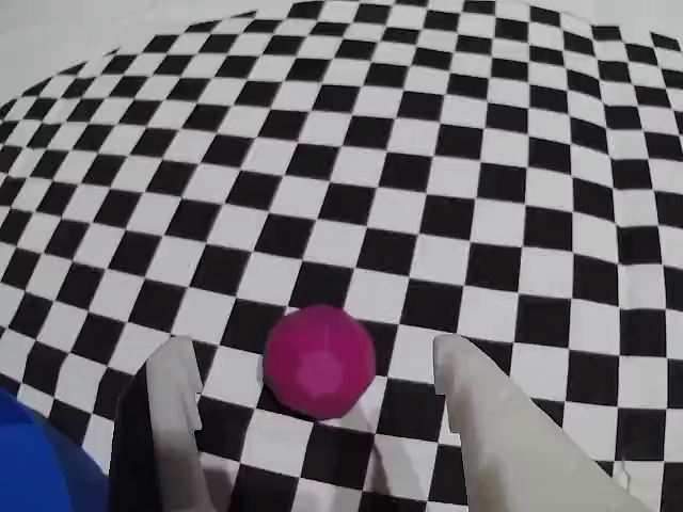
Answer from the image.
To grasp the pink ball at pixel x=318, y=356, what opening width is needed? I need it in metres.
0.033

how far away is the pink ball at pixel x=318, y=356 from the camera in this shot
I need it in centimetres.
16.0

